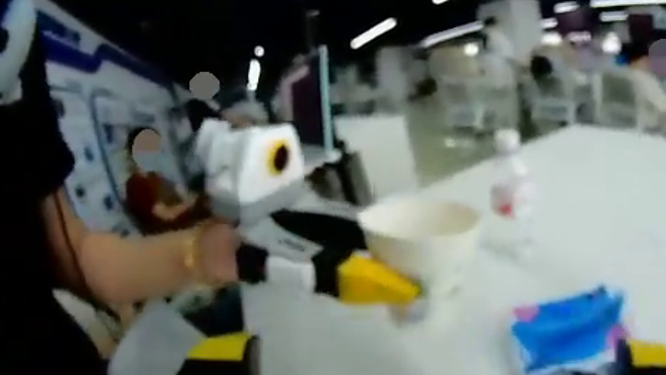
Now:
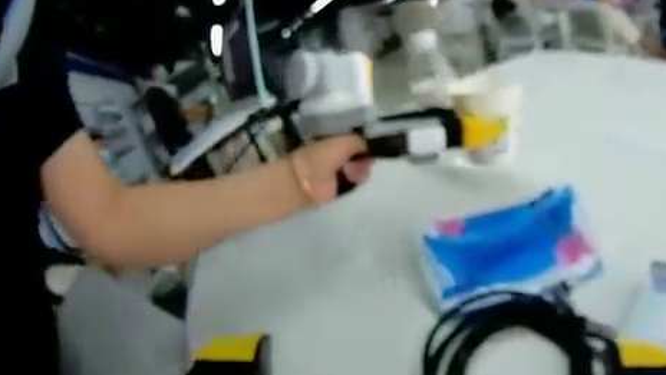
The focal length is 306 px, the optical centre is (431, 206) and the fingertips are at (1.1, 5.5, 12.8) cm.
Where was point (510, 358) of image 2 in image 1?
out of view
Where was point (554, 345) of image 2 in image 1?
out of view
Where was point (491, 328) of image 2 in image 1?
out of view
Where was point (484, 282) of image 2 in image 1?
[554, 360]
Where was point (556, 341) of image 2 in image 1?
out of view
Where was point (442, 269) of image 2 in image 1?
[523, 349]
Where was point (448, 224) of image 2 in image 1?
[524, 311]
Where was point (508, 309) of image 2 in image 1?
out of view
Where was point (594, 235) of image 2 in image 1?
[634, 327]
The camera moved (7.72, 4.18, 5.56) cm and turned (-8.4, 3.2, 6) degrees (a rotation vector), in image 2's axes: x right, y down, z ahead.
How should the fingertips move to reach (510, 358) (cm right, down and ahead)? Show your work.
Match in image 1: out of view, so can't triangulate
Depth by eye ≈ 17.5 cm
Right of the camera ≈ 5.0 cm
Down from the camera ≈ 9.8 cm
Offset = (right, down, depth) - fingertips = (5.0, 9.8, 17.5) - (1.1, 5.5, 12.8) = (3.9, 4.3, 4.7) cm
Would closing now pinch that exact spot? no
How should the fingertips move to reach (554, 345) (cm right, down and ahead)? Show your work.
Match in image 1: out of view, so can't triangulate
Depth by eye ≈ 17.3 cm
Right of the camera ≈ 8.0 cm
Down from the camera ≈ 9.0 cm
Offset = (right, down, depth) - fingertips = (8.0, 9.0, 17.3) - (1.1, 5.5, 12.8) = (6.9, 3.5, 4.5) cm
Would closing now pinch that exact spot? no
